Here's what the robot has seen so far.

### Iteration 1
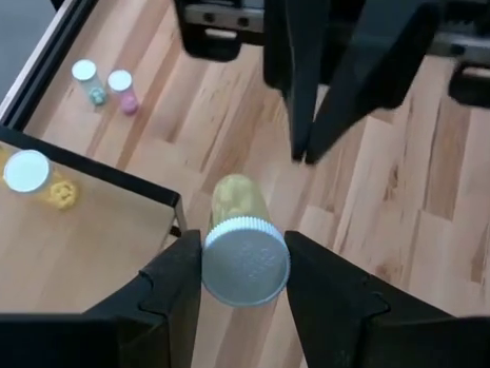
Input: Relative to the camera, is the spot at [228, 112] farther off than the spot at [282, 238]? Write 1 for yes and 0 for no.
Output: 1
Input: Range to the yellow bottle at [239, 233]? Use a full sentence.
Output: The yellow bottle at [239, 233] lies at roughly 9.7 cm from the camera.
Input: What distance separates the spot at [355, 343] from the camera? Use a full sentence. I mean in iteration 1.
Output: The spot at [355, 343] lies at roughly 6.3 cm from the camera.
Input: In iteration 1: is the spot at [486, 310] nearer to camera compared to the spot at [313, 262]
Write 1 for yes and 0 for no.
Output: 0

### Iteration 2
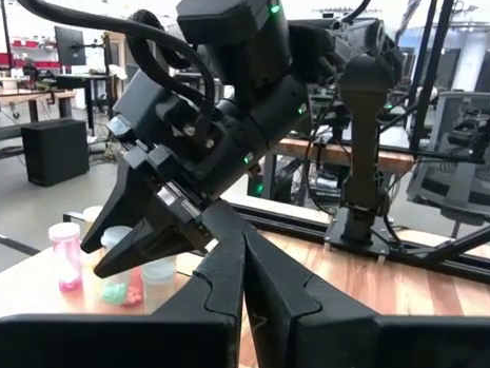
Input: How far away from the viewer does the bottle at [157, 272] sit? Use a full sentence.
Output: The image puts the bottle at [157, 272] at a depth of 25.4 cm.
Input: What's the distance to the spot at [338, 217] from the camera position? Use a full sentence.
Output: The depth at the spot at [338, 217] is 81.2 cm.
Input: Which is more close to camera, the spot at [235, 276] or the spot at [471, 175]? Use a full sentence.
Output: Checking the spot at [235, 276] against the spot at [471, 175], the one with less depth is the spot at [235, 276].
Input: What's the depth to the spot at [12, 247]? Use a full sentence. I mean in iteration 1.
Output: From where the picture was taken, the spot at [12, 247] is about 23.6 cm away.
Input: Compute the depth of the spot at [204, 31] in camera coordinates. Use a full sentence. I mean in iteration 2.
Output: Relative to the camera, the spot at [204, 31] sits at a depth of 21.5 cm.

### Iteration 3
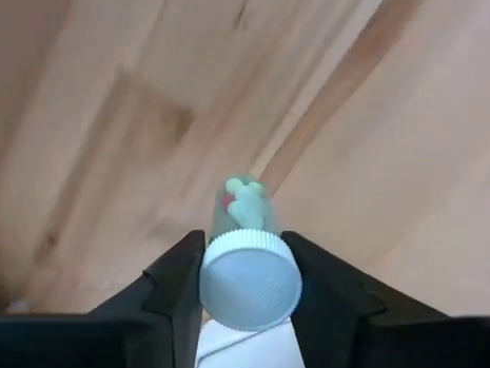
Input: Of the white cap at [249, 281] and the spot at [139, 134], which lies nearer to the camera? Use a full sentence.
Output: Between the white cap at [249, 281] and the spot at [139, 134], the one closer to the camera is the white cap at [249, 281].
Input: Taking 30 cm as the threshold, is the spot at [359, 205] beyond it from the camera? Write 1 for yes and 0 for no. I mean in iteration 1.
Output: 1
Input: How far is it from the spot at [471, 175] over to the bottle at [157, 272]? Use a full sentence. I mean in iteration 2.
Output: The estimated distance from the bottle at [157, 272] to the spot at [471, 175] is 210.9 cm.
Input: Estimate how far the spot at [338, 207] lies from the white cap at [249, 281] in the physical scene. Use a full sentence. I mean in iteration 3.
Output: As the crow flies, the white cap at [249, 281] to the spot at [338, 207] is 11.7 cm.
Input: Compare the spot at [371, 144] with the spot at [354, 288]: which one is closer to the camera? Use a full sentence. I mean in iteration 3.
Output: Between the spot at [371, 144] and the spot at [354, 288], the one that comes first in depth is the spot at [354, 288].
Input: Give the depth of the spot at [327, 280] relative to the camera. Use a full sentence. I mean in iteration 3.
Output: The estimated depth of the spot at [327, 280] from the camera is 7.3 cm.
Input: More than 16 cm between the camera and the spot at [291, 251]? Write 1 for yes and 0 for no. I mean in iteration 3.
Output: 0
